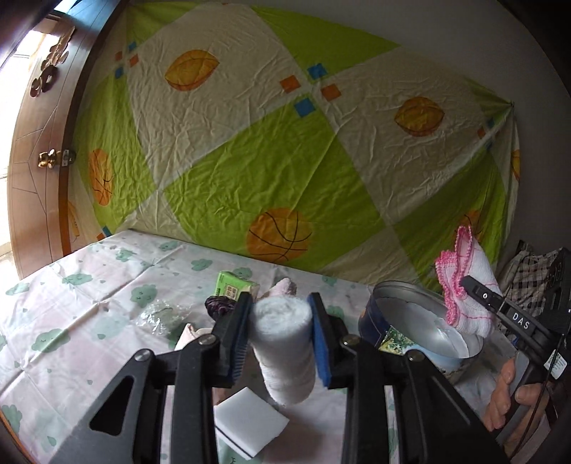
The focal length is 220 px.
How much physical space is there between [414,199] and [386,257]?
0.171m

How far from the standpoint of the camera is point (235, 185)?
0.462m

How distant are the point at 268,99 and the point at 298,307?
17.65 inches

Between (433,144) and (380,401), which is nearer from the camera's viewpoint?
(380,401)

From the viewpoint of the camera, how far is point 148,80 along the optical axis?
0.375m

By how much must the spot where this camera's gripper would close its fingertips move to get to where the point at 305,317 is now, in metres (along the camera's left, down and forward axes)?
(-0.013, 0.001, -0.028)

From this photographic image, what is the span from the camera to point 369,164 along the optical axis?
42.8 cm

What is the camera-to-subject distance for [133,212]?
50.0 centimetres

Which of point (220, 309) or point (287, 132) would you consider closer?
point (220, 309)

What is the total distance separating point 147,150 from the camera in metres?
0.439

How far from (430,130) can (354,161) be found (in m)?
0.237

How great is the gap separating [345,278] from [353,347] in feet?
1.662

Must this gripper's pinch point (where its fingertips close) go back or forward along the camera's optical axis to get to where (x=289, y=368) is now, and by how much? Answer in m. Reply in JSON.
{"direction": "back", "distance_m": 0.025}

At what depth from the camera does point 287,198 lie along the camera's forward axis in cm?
46.5

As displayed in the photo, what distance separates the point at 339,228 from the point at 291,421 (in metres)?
0.404

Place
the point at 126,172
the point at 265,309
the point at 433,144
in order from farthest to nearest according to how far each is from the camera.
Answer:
1. the point at 126,172
2. the point at 433,144
3. the point at 265,309

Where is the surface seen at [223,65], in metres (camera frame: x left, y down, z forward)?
(0.130, -0.414, 0.369)

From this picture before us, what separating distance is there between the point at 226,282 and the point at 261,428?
239 mm

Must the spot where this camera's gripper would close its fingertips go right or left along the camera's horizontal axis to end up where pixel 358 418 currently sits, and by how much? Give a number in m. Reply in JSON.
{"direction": "right", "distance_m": 0.021}

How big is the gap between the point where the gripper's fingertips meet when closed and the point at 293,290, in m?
0.199

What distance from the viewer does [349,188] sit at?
448 mm

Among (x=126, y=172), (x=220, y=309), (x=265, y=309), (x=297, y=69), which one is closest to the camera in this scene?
(x=265, y=309)

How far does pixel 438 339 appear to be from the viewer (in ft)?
1.070

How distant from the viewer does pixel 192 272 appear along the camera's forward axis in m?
0.427

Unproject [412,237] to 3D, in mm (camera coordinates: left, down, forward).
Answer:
(-355, -19, 503)

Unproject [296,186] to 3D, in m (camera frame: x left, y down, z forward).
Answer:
(-0.037, -0.123, 0.454)
